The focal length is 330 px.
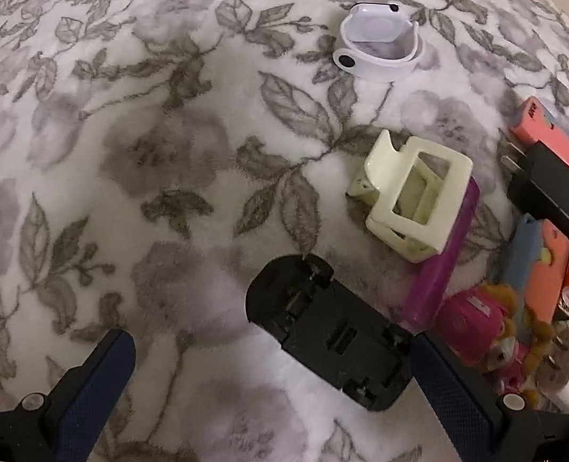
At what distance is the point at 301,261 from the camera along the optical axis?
12.7cm

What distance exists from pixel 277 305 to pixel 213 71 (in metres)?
0.14

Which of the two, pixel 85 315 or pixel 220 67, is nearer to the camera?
pixel 85 315

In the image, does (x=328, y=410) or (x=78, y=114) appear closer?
(x=328, y=410)

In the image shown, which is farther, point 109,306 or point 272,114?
point 272,114

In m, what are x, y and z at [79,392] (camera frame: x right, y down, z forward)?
(-0.054, 0.042, 0.066)

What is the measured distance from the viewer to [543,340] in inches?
4.56

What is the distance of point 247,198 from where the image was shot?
156 millimetres

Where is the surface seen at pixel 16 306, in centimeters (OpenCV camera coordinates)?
(-15.1, 4.2, 13.5)

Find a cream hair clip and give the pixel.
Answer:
(415, 201)

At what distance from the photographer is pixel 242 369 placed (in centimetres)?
13.5

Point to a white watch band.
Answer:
(380, 42)

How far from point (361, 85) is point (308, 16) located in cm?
7.1

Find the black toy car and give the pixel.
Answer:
(327, 331)

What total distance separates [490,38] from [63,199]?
0.33 metres

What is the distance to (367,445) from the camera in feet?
0.42

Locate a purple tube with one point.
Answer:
(441, 262)

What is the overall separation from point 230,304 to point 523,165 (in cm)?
18.3

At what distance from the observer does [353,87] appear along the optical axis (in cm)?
17.6

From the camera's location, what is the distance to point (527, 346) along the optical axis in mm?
118

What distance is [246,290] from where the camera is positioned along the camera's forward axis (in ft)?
0.47
